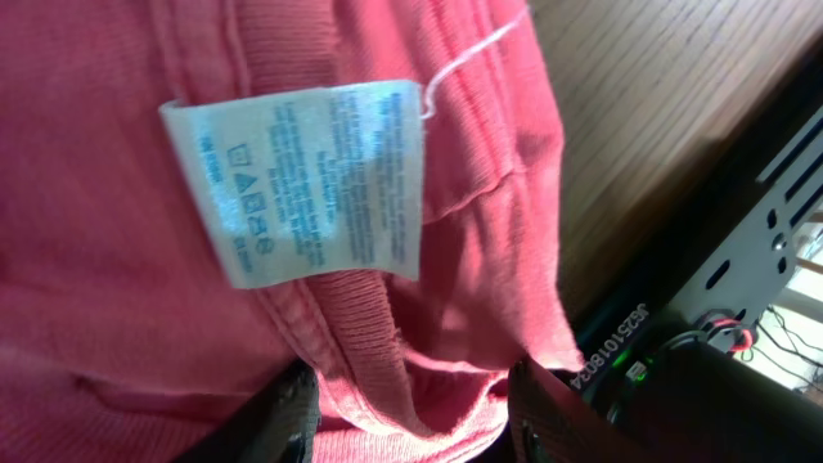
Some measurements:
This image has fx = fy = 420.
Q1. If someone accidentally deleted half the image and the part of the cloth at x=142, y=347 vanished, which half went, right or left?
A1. left

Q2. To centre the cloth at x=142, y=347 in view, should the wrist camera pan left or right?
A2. left

